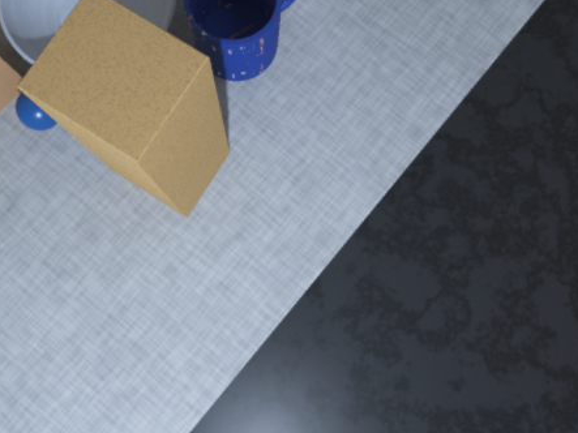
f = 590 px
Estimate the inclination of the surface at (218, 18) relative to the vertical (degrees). 89°
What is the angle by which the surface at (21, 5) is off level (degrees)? 46°
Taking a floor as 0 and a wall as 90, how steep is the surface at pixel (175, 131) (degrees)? 90°
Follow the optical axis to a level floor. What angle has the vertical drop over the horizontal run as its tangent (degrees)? 81°
